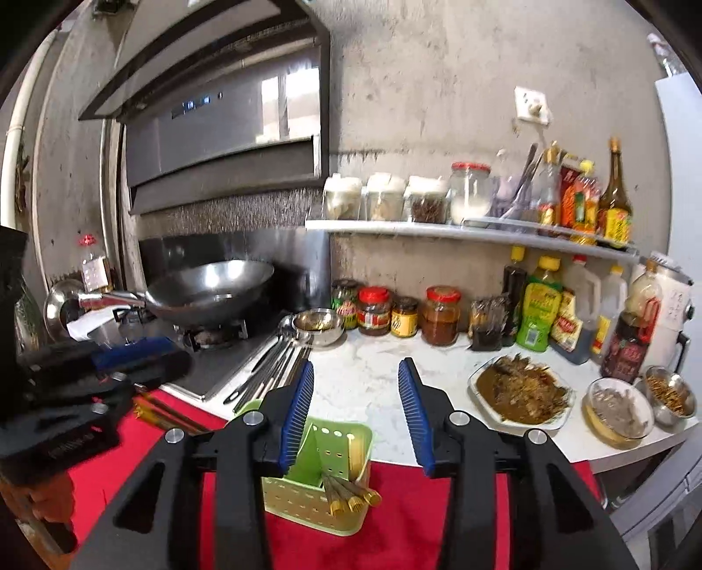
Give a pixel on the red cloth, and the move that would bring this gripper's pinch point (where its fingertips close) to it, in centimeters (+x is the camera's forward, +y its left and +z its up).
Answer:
(407,517), offset (11.6, -6.4, -23.0)

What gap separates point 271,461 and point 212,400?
478 millimetres

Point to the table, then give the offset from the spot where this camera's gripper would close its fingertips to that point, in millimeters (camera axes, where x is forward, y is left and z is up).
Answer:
[364,381], offset (392, -20, -126)

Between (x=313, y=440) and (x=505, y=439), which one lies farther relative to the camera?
(x=313, y=440)

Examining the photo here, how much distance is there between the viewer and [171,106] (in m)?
0.577

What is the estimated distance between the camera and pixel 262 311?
0.739 metres

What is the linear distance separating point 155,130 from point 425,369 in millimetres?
1161

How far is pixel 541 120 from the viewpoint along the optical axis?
42.8cm

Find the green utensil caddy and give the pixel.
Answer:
[300,501]

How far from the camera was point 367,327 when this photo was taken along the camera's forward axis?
673 mm

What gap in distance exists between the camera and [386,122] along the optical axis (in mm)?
548

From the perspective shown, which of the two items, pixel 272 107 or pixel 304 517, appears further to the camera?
pixel 272 107

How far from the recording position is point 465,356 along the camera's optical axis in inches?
22.97

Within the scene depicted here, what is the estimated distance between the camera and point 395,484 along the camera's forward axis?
296 millimetres

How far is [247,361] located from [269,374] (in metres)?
0.076

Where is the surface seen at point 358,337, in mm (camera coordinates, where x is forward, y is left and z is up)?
(679, -10, -96)

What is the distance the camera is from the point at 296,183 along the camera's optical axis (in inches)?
24.57

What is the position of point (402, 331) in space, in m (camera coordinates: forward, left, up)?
(0.668, -0.121, -0.081)

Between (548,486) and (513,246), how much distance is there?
0.620 metres
